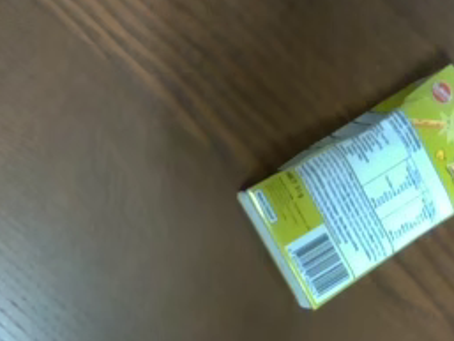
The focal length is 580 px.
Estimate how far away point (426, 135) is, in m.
0.328
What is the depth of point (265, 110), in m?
0.351
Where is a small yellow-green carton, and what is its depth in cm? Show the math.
Location: (410, 161)
Edges: (340, 129), (413, 239)
Span in the image = √((413 − 340)² + (239 − 129)²) = 132 px
Actual span ≈ 7.6 cm
Depth = focal length × actual span / span in the image = 580 × 7.6 / 132 = 33.4 cm
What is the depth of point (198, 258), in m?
0.348
